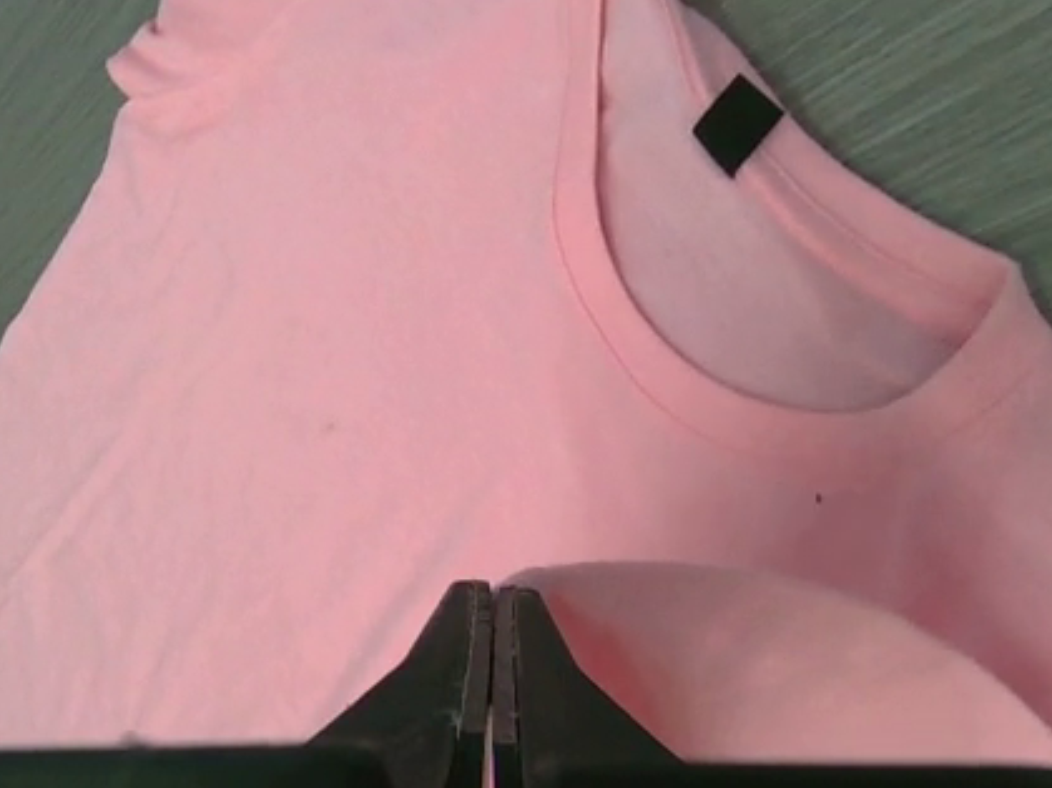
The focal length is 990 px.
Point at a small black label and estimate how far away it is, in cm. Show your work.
Position in the image: (741, 114)
Endpoints: (710, 155), (761, 93)
Apparent size = sqrt((761 - 710)^2 + (155 - 93)^2) = 80 px
True size ≈ 2.0 cm
Distance = focal length * true size / apparent size = 990 * 2.0 / 80 = 24.8 cm
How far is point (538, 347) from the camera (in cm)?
31.7
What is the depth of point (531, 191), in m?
0.312
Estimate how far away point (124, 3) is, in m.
0.437
